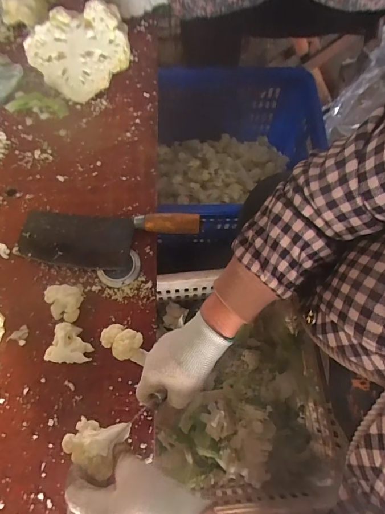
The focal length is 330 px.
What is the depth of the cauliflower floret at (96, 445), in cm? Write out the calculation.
Edge pixels: (125, 422), (99, 482)
Actual size ≈ 7.4 cm
Size in the image = √((125 - 99)² + (482 - 422)²) = 65 px
Depth = focal length × actual size / size in the image = 330 × 7.4 / 65 = 37.6 cm
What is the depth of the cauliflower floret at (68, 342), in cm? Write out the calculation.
Edge pixels: (45, 350), (94, 350)
Actual size ≈ 6.3 cm
Size in the image = 94 - 45 = 49 px
Depth = focal length × actual size / size in the image = 330 × 6.3 / 49 = 42.4 cm
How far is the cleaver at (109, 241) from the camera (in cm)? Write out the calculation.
Edge pixels: (21, 229), (200, 231)
Actual size ≈ 26.3 cm
Size in the image = √((200 - 21)² + (231 - 229)²) = 179 px
Depth = focal length × actual size / size in the image = 330 × 26.3 / 179 = 48.5 cm
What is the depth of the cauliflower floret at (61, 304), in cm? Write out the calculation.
Edge pixels: (44, 299), (83, 299)
Actual size ≈ 5.4 cm
Size in the image = 83 - 44 = 39 px
Depth = focal length × actual size / size in the image = 330 × 5.4 / 39 = 45.7 cm
